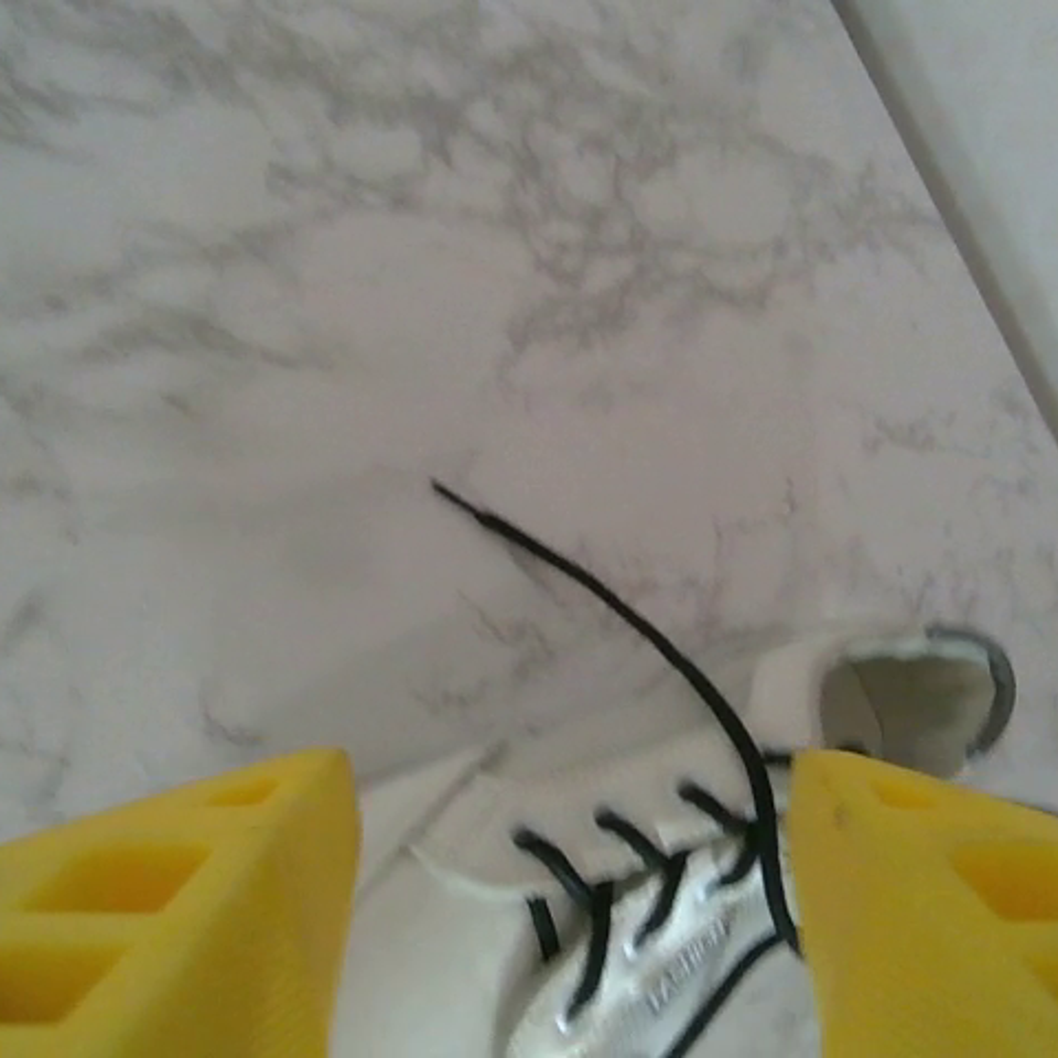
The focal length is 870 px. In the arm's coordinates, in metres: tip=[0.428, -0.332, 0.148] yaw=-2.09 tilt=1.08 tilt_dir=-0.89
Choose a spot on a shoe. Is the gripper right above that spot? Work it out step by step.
Shoe: pixel (611, 929)
Spot straight below the gripper: (235, 861)
Gap right in the image ≈ 0.061 m
Gap up in the image ≈ -0.012 m
Image right, in the arm's axes = (cos(yaw), sin(yaw)) = (cos(-2.09), sin(-2.09)) = (-0.496, -0.868)
Image up, in the arm's axes = (-sin(yaw), cos(yaw)) = (0.868, -0.496)
Move = gap right × image right + gap up × image up = 0.061 × (-0.496, -0.868) + (-0.012) × (0.868, -0.496) = (-0.041, -0.047) m
Goal = tip + move = (0.428, -0.332) + (-0.041, -0.047) = (0.387, -0.379) m
Distance to move = √((-0.041)² + (-0.047)²) = 0.062 m
Lined up (within 0.02 m)? 0.062 ≥ 0.02, so no
